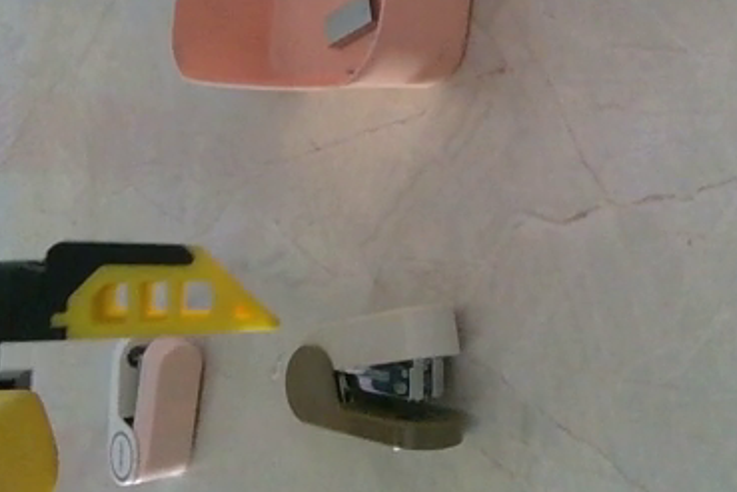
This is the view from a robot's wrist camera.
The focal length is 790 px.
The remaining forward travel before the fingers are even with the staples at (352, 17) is 21.3cm.
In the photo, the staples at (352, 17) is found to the left of the gripper.
